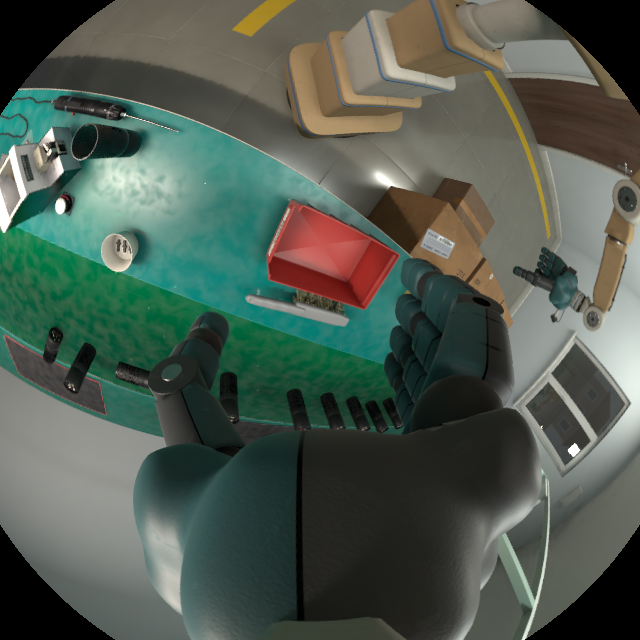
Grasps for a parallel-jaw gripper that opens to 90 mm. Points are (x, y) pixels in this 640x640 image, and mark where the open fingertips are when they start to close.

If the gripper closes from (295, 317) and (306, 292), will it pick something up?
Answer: Yes

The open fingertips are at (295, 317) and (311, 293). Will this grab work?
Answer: Yes

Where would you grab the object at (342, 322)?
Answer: [[297, 318], [308, 293]]

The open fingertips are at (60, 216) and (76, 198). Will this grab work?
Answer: Yes

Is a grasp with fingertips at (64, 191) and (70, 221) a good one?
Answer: No

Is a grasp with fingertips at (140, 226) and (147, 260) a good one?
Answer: No

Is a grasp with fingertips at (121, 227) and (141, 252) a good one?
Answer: Yes

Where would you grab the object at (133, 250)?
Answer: [[123, 224], [140, 257]]

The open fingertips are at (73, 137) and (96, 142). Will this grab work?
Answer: No

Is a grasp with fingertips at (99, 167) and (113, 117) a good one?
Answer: Yes

